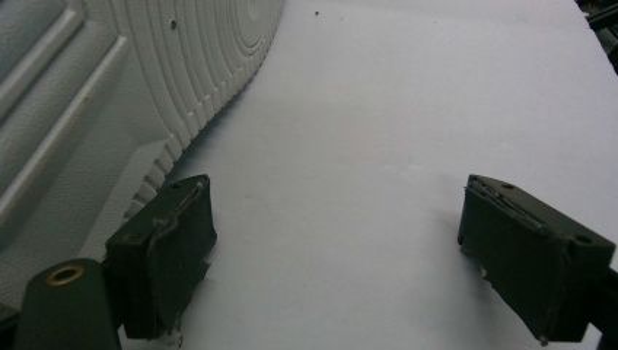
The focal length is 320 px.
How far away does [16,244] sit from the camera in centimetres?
6.2

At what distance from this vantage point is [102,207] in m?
0.081

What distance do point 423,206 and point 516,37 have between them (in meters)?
0.112

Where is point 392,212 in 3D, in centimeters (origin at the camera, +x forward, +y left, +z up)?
(10.9, -2.9, -1.3)

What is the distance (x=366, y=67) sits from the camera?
0.147 metres

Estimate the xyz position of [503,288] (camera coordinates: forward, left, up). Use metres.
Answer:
(0.073, -0.045, -0.026)

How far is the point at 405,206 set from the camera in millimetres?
110

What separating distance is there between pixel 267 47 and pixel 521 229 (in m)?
0.127

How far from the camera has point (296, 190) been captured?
114mm

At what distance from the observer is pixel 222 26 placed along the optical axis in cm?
10.6

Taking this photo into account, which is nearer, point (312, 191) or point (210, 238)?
point (210, 238)

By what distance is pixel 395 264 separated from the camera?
100 mm

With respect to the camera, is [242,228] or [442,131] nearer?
[242,228]

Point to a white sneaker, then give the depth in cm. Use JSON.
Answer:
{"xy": [110, 88], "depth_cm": 7.1}

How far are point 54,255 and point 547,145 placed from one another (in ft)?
0.527

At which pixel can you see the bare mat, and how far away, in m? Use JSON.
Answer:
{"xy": [407, 110], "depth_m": 0.133}

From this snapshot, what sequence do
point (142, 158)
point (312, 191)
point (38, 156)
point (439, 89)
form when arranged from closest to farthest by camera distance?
1. point (38, 156)
2. point (142, 158)
3. point (312, 191)
4. point (439, 89)

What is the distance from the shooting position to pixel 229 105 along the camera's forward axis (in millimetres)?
135

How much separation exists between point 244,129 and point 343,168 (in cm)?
4.4
